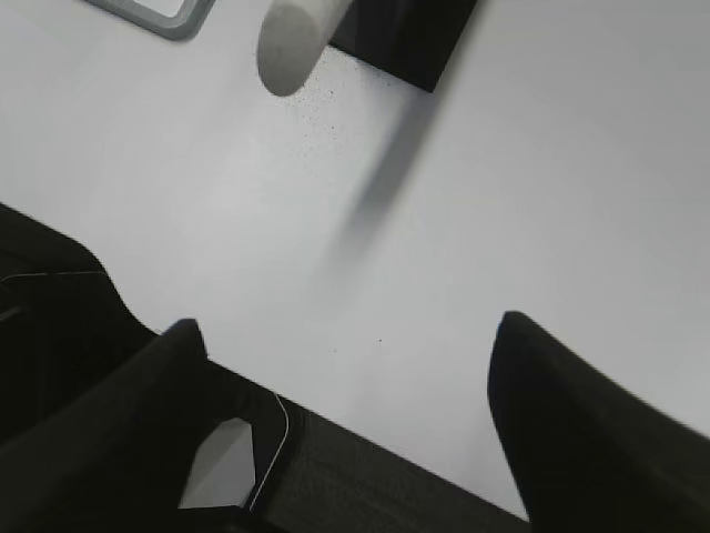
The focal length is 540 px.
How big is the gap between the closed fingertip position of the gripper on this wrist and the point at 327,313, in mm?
171

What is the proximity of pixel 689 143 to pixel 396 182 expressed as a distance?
0.531ft

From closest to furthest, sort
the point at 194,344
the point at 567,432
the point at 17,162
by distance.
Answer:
1. the point at 567,432
2. the point at 194,344
3. the point at 17,162

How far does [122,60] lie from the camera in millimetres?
297

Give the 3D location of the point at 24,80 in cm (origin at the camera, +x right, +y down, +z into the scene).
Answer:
(-17.9, -8.9, 29.5)

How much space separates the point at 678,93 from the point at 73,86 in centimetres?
32.9

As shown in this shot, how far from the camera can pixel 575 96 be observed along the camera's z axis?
301 millimetres

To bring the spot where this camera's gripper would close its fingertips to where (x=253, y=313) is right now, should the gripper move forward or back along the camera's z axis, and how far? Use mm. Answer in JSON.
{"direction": "forward", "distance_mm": 169}

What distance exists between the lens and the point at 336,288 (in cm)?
29.2

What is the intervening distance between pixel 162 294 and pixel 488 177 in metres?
0.186

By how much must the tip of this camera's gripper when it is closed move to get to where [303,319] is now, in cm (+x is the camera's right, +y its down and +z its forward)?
(-2.8, 1.4, 16.9)

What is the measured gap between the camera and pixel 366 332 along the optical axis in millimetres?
291

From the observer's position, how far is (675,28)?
0.998 ft

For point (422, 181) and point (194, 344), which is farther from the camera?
point (422, 181)

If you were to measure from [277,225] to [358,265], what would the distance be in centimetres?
4.9

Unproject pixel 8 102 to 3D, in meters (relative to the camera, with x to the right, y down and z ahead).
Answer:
(-0.187, -0.077, 0.294)

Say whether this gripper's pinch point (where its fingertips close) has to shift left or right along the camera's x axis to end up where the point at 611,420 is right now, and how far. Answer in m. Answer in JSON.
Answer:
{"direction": "right", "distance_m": 0.038}

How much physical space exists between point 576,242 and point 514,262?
0.116ft

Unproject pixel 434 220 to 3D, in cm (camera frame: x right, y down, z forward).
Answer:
(4.2, -1.4, 29.5)

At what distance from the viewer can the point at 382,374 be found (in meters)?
0.289

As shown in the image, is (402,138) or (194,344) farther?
(402,138)

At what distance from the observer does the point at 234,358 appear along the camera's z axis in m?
0.288

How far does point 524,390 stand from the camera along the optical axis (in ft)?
0.335

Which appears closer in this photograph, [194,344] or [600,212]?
[194,344]

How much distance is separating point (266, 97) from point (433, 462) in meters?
0.214

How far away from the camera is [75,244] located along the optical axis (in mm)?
296

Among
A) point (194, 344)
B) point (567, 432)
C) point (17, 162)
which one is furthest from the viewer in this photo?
point (17, 162)
